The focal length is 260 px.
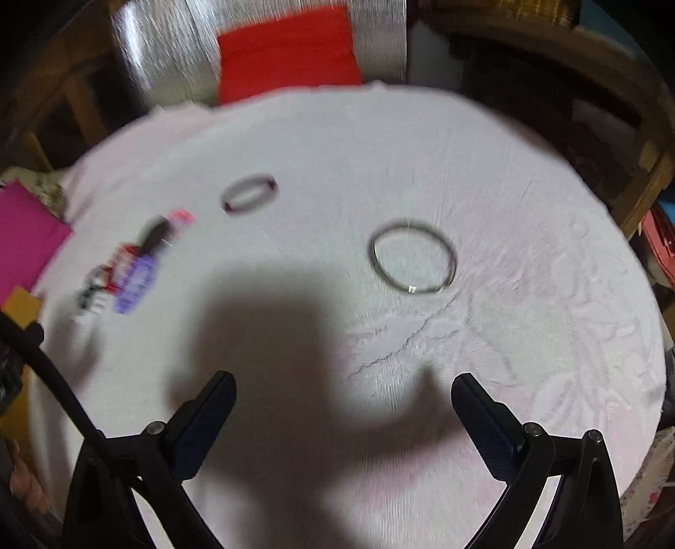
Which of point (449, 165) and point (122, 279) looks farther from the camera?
point (449, 165)

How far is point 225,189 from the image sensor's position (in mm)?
231

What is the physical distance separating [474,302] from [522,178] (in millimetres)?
203

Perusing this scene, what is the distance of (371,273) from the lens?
16.5 centimetres

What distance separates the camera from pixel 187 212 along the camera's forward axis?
222 millimetres

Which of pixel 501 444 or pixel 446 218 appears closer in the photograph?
pixel 501 444

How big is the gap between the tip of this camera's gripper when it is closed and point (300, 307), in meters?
0.049

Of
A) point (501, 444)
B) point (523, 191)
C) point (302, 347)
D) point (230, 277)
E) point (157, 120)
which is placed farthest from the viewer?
point (157, 120)

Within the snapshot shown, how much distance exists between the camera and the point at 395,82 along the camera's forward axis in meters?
0.688

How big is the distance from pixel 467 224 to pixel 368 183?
0.302 feet

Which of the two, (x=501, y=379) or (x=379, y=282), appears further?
(x=379, y=282)

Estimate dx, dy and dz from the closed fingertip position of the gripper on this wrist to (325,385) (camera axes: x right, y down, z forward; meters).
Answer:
(-0.009, 0.010, 0.003)

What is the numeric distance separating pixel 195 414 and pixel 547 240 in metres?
0.272

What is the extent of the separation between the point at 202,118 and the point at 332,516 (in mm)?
655

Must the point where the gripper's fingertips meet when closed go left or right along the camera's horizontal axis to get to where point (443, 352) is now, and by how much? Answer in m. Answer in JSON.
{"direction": "right", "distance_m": 0.056}

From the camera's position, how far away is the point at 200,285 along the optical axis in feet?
0.561

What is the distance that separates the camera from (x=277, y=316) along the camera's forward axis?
15.4cm

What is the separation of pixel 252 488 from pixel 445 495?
0.099 m

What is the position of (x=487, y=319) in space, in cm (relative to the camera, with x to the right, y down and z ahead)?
(9.1, 1.3, 14.4)

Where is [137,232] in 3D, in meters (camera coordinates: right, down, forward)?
(-0.237, -0.076, 0.226)

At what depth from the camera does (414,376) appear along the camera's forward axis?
0.429 ft

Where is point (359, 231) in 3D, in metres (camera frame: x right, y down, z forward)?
(0.013, -0.048, 0.184)

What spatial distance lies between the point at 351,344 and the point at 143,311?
169mm

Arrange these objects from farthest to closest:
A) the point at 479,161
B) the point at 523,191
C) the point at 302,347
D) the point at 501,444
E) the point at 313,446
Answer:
the point at 479,161 > the point at 523,191 > the point at 302,347 > the point at 313,446 > the point at 501,444

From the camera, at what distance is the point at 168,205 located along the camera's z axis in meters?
0.238

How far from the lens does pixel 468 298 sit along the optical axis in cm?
15.2

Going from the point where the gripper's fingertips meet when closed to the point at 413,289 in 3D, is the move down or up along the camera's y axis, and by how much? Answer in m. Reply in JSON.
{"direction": "up", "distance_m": 0.042}
